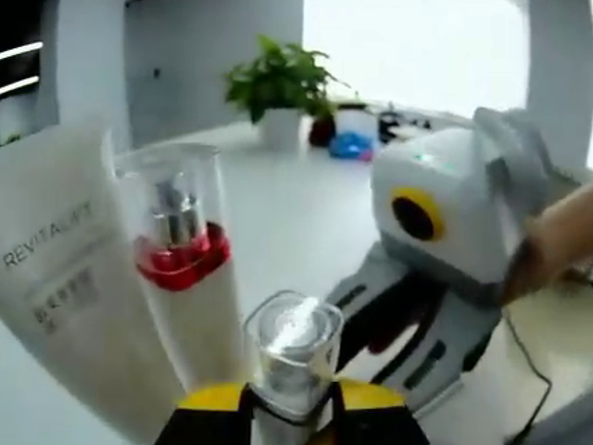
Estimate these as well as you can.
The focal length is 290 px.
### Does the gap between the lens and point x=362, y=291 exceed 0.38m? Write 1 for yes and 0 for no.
0

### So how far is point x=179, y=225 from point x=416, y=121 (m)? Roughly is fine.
About 1.39m

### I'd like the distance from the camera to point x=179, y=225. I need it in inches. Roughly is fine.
About 4in

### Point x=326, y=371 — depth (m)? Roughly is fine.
About 0.09m

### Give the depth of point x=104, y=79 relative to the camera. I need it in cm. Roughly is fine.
About 191cm

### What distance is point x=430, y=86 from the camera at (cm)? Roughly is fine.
About 176cm

